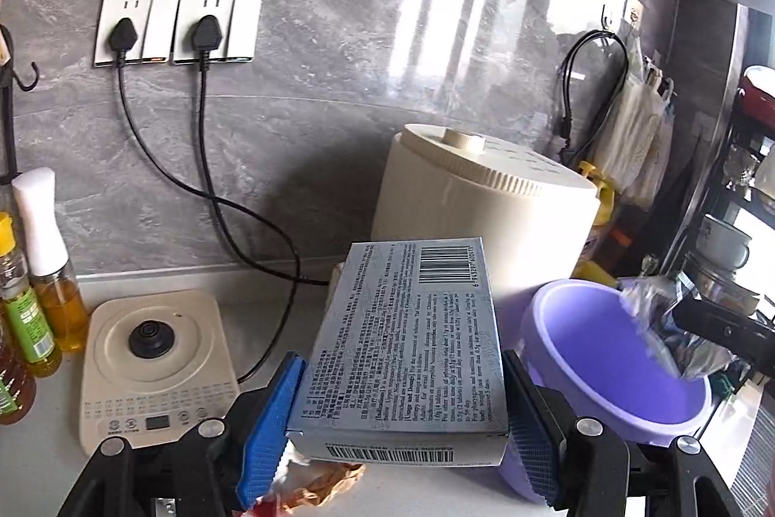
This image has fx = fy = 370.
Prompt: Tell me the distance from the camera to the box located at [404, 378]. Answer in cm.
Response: 9.9 cm.

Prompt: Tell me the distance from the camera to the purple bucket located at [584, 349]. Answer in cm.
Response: 35.9 cm.

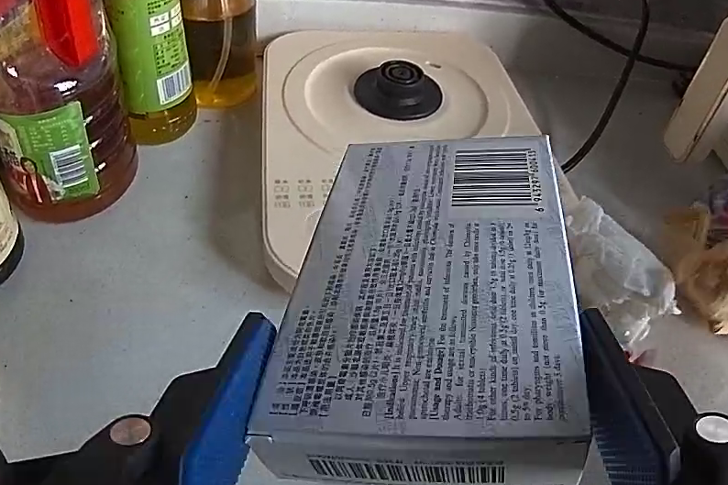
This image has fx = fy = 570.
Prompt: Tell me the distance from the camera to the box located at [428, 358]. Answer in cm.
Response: 9.8 cm.

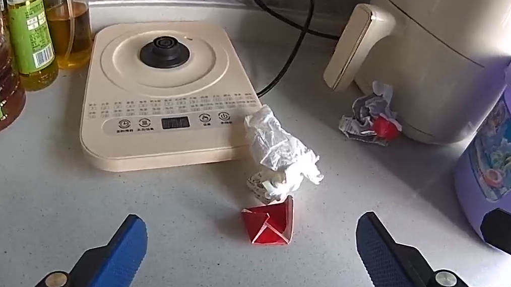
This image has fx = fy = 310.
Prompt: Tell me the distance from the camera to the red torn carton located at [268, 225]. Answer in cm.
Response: 23.1 cm.

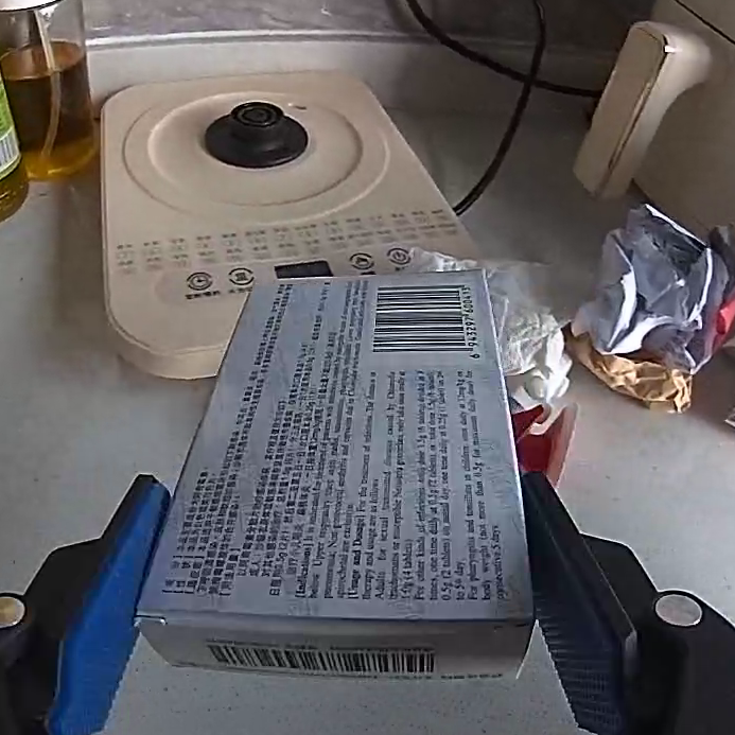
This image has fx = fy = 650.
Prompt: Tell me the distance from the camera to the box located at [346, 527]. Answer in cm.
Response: 9.8 cm.

